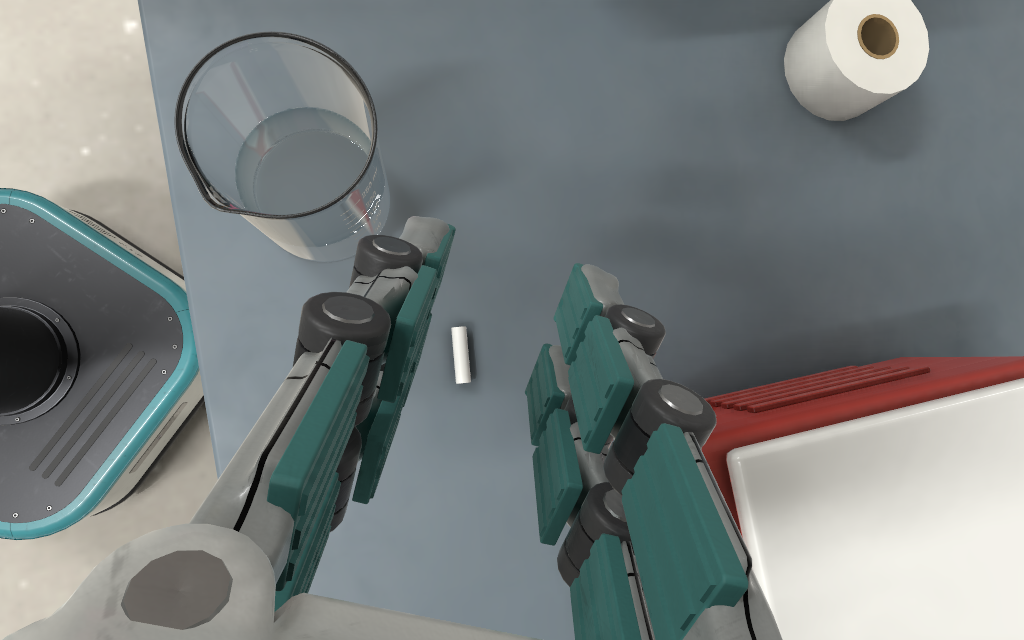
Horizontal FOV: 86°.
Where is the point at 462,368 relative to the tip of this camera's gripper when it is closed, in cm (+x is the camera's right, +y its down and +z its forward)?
(-2.1, 1.8, 14.2)

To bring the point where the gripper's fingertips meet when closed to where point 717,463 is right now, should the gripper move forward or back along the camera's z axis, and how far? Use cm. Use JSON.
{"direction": "forward", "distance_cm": 6.9}

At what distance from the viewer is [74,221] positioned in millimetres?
881

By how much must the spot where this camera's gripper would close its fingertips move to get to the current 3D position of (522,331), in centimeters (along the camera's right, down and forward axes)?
(1.2, -0.1, 15.7)

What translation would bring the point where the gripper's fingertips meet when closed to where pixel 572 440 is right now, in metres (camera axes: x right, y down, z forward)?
(0.020, 0.021, -0.018)

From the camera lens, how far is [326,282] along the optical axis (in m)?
0.291

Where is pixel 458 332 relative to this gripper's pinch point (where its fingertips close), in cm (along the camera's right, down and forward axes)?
(-2.3, -0.1, 14.4)

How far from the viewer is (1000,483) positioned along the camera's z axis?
224 mm

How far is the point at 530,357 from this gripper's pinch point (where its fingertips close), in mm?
158

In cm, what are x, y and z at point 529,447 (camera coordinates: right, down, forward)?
(1.0, 7.0, 30.2)

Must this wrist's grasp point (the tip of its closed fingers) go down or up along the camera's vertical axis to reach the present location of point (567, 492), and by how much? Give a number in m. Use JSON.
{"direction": "down", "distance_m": 0.030}

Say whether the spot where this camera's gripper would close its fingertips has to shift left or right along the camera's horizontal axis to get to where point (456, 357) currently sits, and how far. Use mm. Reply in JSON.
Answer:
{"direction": "left", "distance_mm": 24}

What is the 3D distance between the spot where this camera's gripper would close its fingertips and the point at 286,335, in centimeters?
17.7

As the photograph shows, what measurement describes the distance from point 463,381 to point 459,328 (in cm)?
2.8

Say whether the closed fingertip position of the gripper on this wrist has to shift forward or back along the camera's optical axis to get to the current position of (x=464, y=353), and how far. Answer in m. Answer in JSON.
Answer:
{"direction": "forward", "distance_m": 0.144}

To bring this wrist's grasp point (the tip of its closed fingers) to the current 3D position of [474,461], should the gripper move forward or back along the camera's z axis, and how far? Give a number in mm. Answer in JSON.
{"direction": "forward", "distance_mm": 148}

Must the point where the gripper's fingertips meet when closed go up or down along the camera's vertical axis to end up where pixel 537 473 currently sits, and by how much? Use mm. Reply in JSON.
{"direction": "down", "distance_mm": 31}

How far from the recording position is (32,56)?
3.504ft
